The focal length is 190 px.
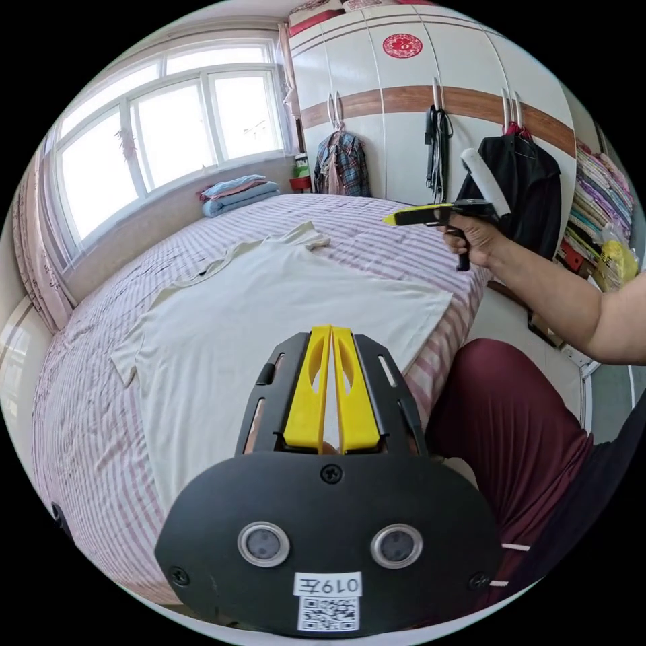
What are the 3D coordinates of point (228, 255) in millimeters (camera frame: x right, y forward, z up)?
(-309, 527, 228)

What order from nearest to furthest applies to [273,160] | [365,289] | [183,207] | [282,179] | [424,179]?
[365,289] → [424,179] → [183,207] → [273,160] → [282,179]

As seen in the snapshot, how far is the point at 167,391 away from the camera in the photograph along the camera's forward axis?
0.235m

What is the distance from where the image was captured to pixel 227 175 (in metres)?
1.264

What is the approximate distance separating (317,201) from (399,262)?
2.454 feet

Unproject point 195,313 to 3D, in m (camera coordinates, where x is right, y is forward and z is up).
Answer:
(-0.287, 0.357, 0.032)

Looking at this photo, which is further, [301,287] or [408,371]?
[301,287]

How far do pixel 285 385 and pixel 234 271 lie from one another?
0.471 meters

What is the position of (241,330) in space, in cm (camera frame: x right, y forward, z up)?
(-14.4, 30.4, -0.5)

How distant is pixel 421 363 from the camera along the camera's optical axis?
0.225 meters

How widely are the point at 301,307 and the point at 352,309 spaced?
8.9 cm

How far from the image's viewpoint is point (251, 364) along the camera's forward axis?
0.256 meters

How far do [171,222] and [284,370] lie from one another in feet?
6.265

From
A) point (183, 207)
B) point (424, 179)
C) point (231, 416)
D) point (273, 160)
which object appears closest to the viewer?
point (231, 416)

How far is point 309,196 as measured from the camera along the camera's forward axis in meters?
1.003

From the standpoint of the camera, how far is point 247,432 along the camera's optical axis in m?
0.064

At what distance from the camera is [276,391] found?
7.8 centimetres

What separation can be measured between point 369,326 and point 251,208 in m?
1.128

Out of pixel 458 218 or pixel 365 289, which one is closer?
pixel 458 218

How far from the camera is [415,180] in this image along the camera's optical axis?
3.367 feet

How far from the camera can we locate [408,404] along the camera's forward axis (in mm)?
73

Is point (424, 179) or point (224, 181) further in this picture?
point (224, 181)

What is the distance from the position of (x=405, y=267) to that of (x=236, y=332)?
14.00 inches
